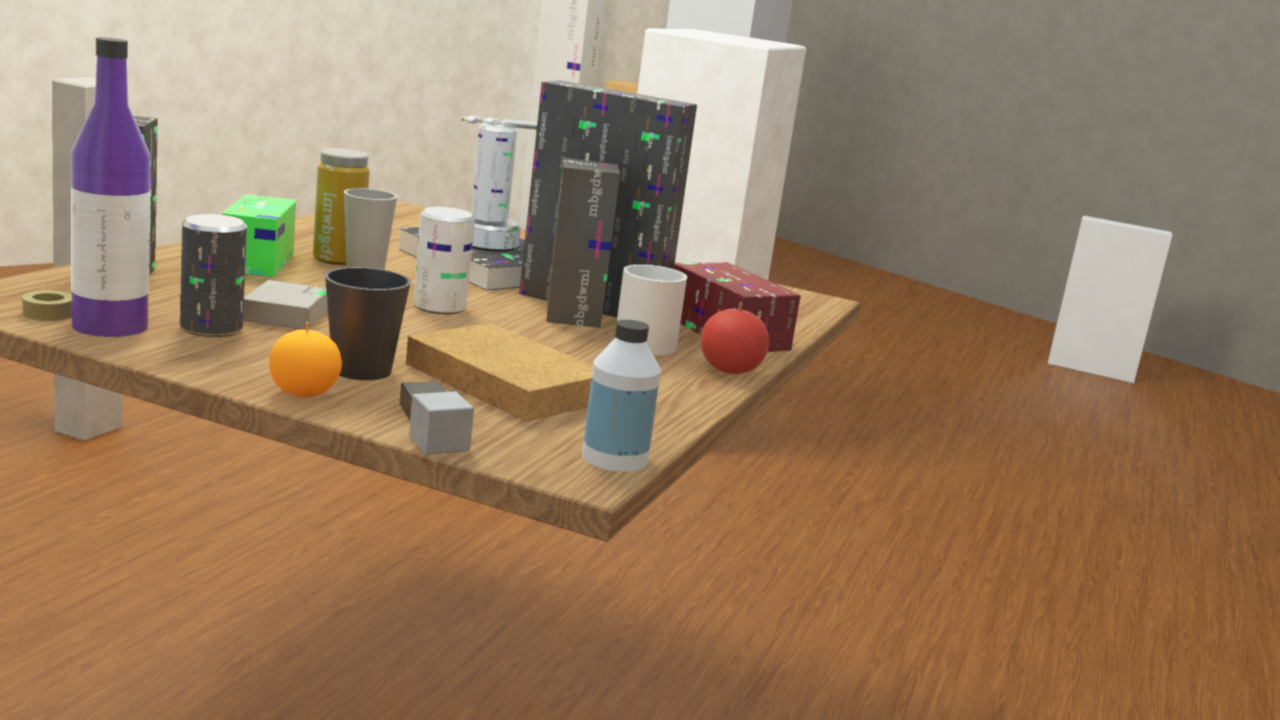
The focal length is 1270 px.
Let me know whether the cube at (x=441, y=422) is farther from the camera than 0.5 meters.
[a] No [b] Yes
b
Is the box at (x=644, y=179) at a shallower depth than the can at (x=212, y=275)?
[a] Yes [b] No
b
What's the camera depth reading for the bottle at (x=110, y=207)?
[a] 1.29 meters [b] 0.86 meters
a
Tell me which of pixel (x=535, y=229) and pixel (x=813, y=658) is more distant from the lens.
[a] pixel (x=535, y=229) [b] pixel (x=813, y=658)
b
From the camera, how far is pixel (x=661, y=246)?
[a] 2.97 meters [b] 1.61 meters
b
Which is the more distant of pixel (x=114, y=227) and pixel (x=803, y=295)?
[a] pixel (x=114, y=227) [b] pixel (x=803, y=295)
b
